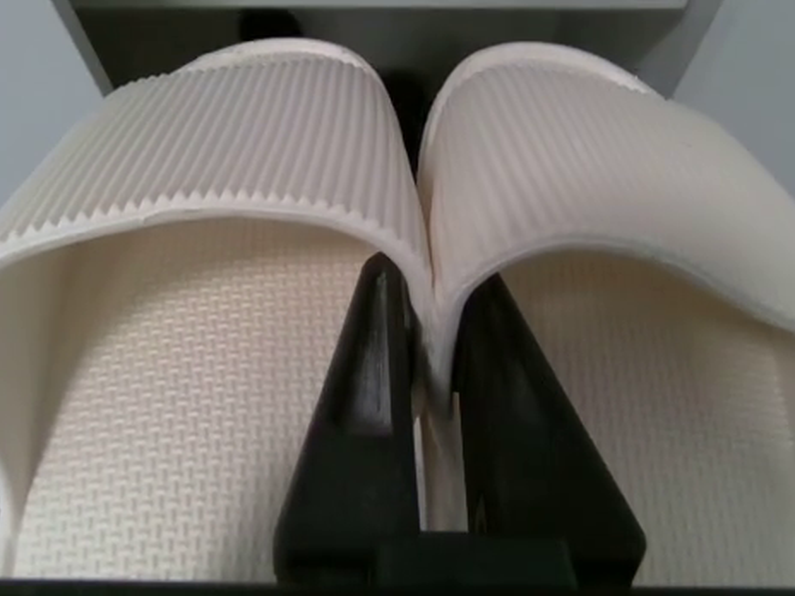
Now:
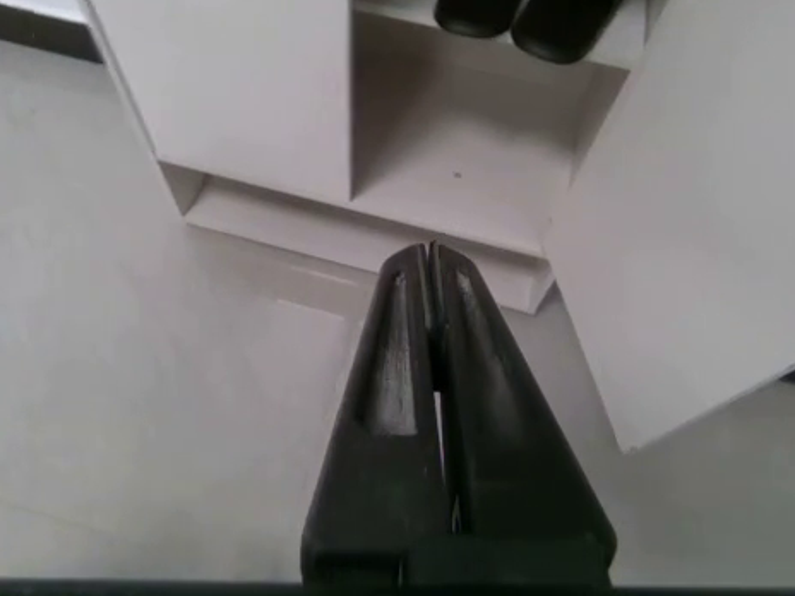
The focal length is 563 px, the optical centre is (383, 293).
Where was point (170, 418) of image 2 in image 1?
out of view
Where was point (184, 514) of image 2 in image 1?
out of view
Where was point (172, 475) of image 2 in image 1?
out of view
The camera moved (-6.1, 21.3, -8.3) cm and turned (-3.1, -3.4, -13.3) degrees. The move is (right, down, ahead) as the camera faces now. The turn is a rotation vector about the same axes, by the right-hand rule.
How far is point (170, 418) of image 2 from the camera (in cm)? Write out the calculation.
Same point in image 1: out of view, so can't triangulate
Depth by eye ≈ 76.7 cm
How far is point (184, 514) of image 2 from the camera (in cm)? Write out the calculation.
Same point in image 1: out of view, so can't triangulate
Depth by eye ≈ 71.5 cm
